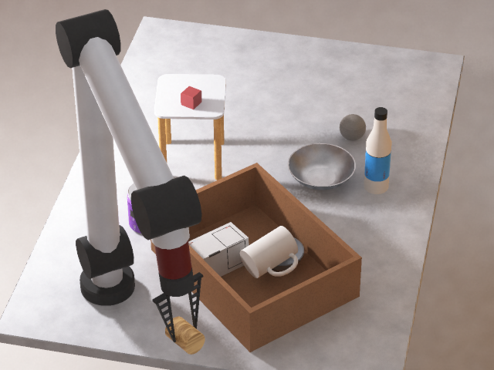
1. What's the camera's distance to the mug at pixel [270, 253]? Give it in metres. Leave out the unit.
3.5
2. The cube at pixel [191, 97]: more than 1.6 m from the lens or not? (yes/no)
Yes
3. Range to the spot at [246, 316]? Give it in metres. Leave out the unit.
3.3
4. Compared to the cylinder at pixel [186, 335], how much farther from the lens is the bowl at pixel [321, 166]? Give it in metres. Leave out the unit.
0.8
